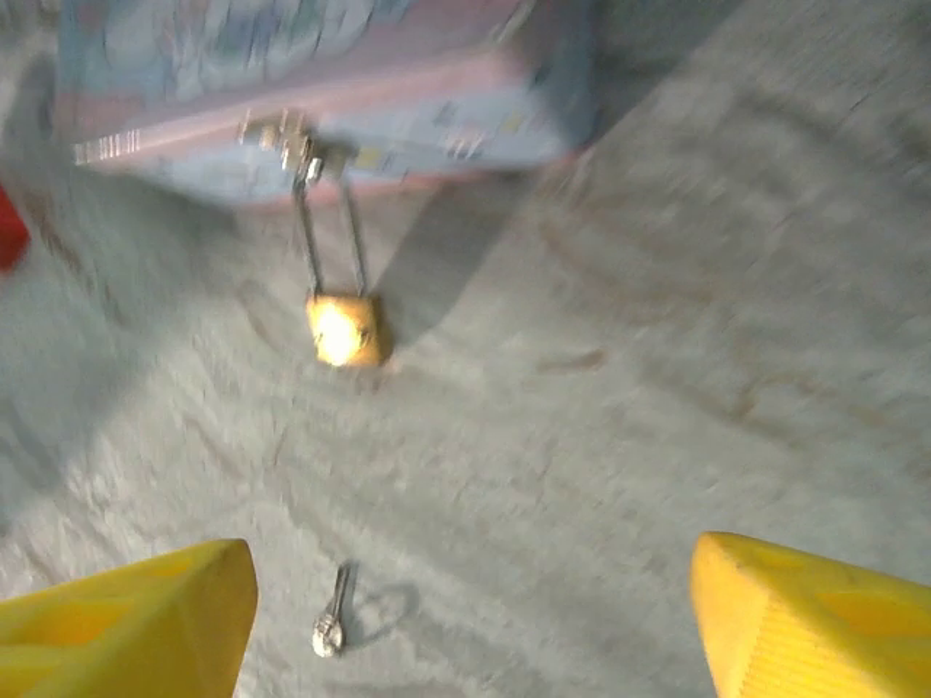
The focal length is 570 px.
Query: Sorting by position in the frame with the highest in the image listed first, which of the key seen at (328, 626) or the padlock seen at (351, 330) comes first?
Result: the padlock
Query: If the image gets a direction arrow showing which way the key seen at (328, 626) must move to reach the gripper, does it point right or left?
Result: right
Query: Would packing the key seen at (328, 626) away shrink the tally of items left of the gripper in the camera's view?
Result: yes
